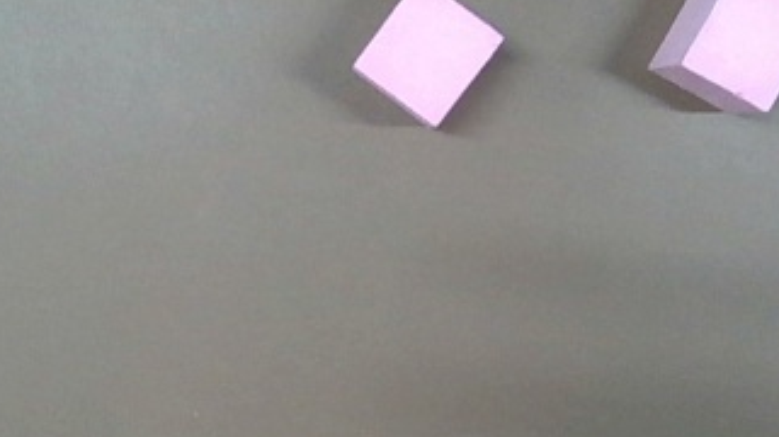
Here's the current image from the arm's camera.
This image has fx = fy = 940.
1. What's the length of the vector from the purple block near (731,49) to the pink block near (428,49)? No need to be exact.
0.17 m
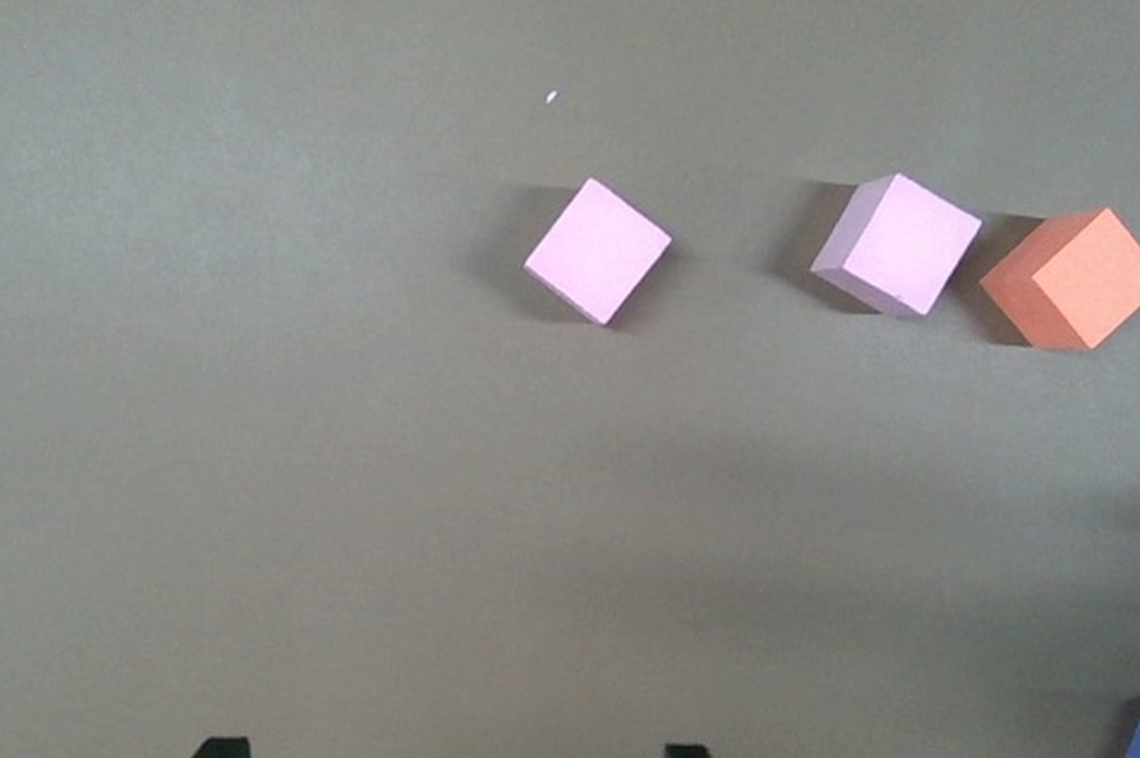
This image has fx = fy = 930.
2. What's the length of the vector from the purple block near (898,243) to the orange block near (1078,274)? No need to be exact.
0.11 m
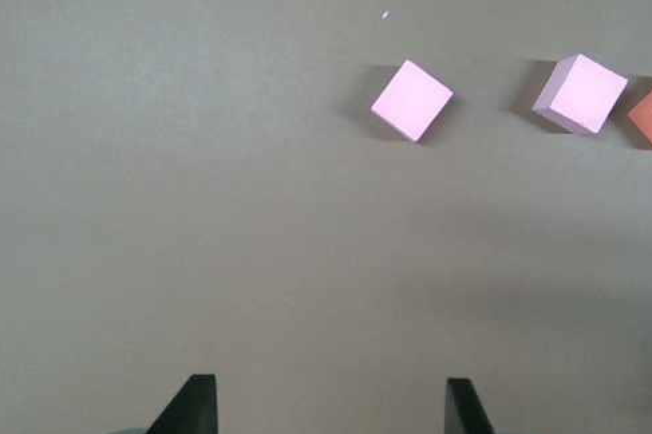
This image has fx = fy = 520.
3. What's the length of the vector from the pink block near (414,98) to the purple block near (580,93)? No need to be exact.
0.17 m
